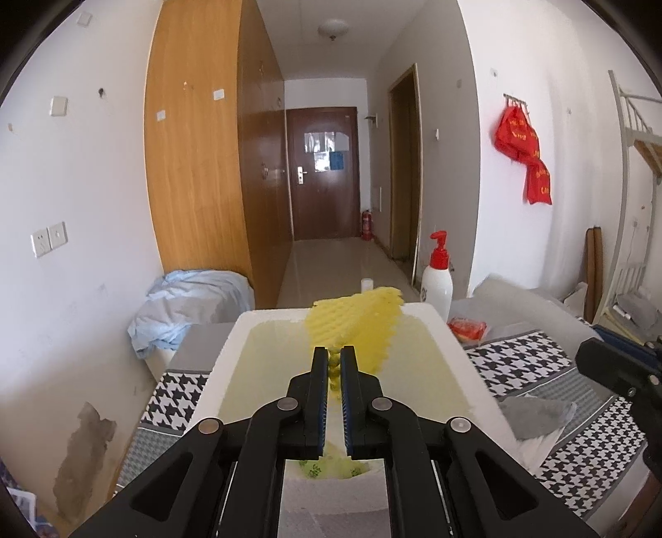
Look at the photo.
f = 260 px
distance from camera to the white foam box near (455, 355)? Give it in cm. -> 16.1 centimeters
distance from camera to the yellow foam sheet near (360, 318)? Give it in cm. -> 12.6 centimeters
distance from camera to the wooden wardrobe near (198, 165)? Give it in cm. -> 109.0 centimeters
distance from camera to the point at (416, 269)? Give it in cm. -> 222.9 centimeters
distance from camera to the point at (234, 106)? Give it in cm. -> 97.9 centimeters
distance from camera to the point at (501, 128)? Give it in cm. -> 93.1 centimeters
